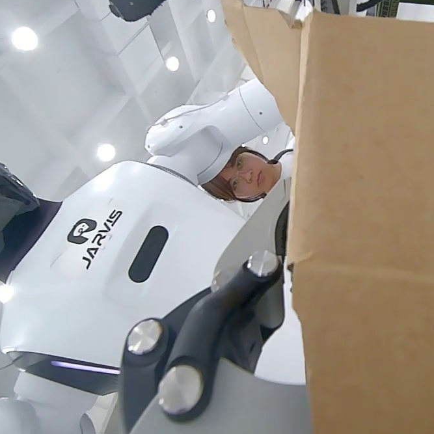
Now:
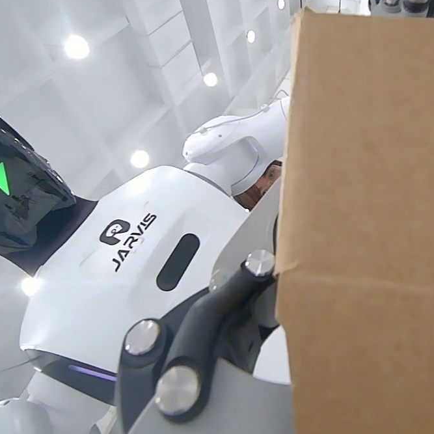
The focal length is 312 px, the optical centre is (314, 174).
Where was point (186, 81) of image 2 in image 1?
[146, 66]
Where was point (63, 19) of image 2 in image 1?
[6, 9]
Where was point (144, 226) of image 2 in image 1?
[110, 222]
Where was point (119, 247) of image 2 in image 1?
[88, 245]
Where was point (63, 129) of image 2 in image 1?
[19, 127]
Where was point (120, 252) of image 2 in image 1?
[89, 250]
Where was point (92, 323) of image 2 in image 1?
[70, 320]
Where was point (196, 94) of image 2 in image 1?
[159, 80]
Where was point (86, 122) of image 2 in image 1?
[43, 117]
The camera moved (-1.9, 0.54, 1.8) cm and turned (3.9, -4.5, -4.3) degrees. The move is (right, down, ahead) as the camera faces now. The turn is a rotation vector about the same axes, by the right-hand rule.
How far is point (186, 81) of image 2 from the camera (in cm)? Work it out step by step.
In image 1: (146, 66)
Lens distortion: small
With the camera's turn undone = (146, 66) rotated by (-3.9, 4.5, 4.3) degrees = (187, 82)
Parallax in x = 187 - 186 = 1 px, too small to triangulate
Depth: about 483.7 cm
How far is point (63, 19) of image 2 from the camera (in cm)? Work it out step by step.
In image 1: (6, 9)
Lens distortion: too large to triangulate
Depth: about 340.6 cm
